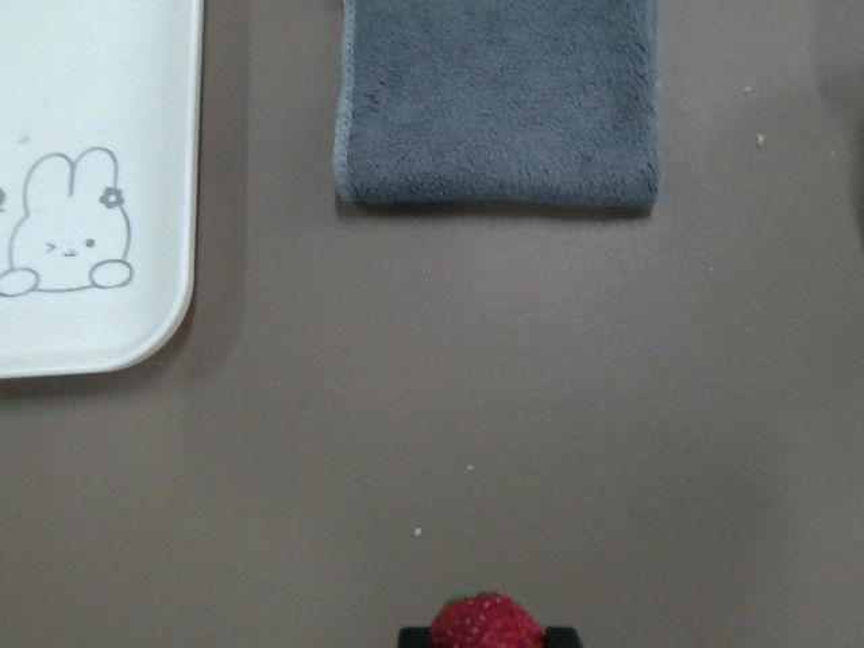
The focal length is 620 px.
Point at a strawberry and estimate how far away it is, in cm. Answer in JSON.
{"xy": [488, 620], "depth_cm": 15.1}
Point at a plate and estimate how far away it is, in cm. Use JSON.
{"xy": [100, 80], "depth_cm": 27.6}
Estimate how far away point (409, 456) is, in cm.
22.7
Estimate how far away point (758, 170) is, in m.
0.238
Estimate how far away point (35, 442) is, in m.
0.242
